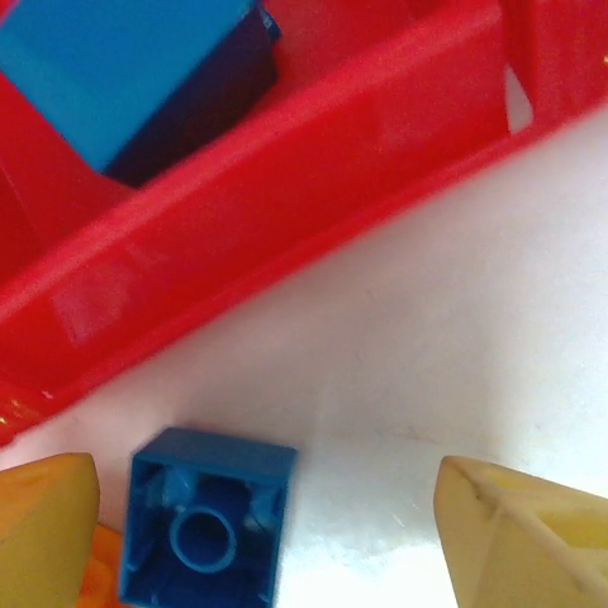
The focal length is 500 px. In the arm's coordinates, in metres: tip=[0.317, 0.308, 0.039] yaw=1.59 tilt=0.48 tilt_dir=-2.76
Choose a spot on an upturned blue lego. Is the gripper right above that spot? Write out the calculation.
Upturned blue lego: at (207, 536)
Spot straight below the gripper: (270, 476)
Gap right in the picture ≈ -0.014 m
Gap up in the picture ≈ -0.015 m
Picture right, in the arm's axes = (cos(yaw), sin(yaw)) = (cos(1.59), sin(1.59)) = (-0.019, 1.000)
Picture up, in the arm's axes = (-sin(yaw), cos(yaw)) = (-1.000, -0.019)
Move = gap right × picture right + gap up × picture up = -0.014 × (-0.019, 1.000) + (-0.015) × (-1.000, -0.019) = (0.015, -0.014) m
Goal = tip + move = (0.317, 0.308) + (0.015, -0.014) = (0.332, 0.294) m
Distance to move = √(0.015² + (-0.014)²) = 0.021 m
Lined up (within 0.02 m)? 0.021 ≥ 0.02, so no
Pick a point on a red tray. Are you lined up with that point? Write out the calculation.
Red tray: at (240, 215)
Spot straight below the gripper: (270, 476)
Gap right in the picture ≈ -0.002 m
Gap up in the picture ≈ 0.047 m
Picture right, in the arm's axes = (cos(yaw), sin(yaw)) = (cos(1.59), sin(1.59)) = (-0.019, 1.000)
Picture up, in the arm's axes = (-sin(yaw), cos(yaw)) = (-1.000, -0.019)
Move = gap right × picture right + gap up × picture up = -0.002 × (-0.019, 1.000) + 0.047 × (-1.000, -0.019) = (-0.047, -0.003) m
Goal = tip + move = (0.317, 0.308) + (-0.047, -0.003) = (0.270, 0.305) m
Distance to move = √((-0.047)² + (-0.003)²) = 0.047 m
Lined up (within 0.02 m)? 0.047 ≥ 0.02, so no
